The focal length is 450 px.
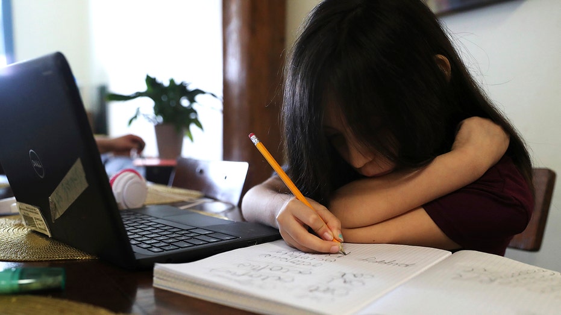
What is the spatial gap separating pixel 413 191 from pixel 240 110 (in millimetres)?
1488

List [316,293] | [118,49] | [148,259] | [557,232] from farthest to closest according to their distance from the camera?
1. [118,49]
2. [557,232]
3. [148,259]
4. [316,293]

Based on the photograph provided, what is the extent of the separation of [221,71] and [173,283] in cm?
217

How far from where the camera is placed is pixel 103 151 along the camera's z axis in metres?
1.23

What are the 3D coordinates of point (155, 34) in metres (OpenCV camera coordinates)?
(-0.94, -0.92, 3.38)

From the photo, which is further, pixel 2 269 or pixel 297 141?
pixel 297 141

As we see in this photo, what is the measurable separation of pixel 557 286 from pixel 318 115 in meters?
0.31

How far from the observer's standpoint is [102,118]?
4551 millimetres

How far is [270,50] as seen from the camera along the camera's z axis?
198 centimetres

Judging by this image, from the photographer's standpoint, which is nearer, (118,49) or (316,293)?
(316,293)

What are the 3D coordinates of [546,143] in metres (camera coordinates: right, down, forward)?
(0.66, -0.03, 1.12)

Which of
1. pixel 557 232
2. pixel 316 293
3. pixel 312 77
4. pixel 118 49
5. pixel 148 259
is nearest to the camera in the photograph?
pixel 316 293

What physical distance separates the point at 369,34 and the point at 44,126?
38cm

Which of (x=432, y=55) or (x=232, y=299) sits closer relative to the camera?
(x=232, y=299)

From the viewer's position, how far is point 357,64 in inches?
21.2

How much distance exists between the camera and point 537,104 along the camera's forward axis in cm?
113

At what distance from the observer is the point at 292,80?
0.63 metres

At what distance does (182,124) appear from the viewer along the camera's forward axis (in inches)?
99.6

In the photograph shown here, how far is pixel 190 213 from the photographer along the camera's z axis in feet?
2.63

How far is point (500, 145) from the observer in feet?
1.96

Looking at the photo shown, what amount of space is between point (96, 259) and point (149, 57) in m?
3.28

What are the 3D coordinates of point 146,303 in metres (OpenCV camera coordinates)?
(-0.11, 0.12, 0.37)

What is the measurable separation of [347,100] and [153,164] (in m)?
2.09
